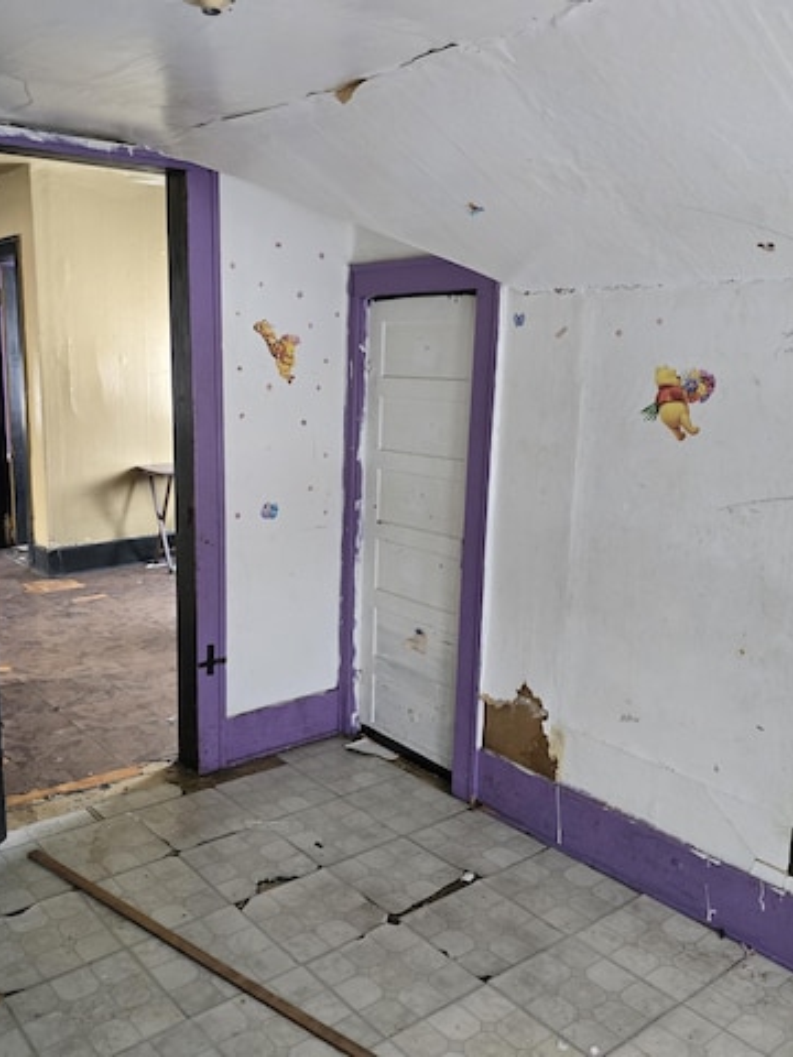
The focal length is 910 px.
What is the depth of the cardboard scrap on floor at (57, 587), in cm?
571.1
